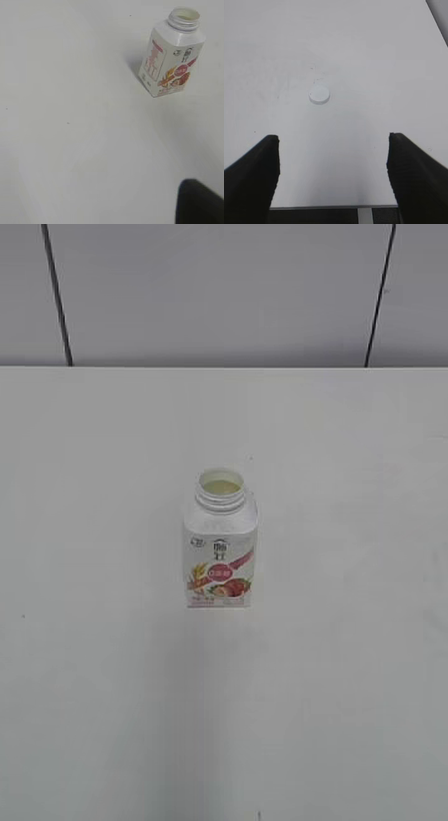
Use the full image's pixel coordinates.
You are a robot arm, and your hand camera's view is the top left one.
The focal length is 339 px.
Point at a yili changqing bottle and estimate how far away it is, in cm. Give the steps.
Location: (172, 54)
Endpoints: (148, 42), (196, 62)
Span in pixels = sqrt((196 - 148)^2 + (62 - 42)^2) = 52 px
Physical span: about 5.6 cm
Distance from the camera = focal length * physical span / span in pixels = 339 * 5.6 / 52 = 36.5 cm
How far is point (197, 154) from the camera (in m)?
0.35
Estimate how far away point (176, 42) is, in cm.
34.9
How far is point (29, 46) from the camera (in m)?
0.47
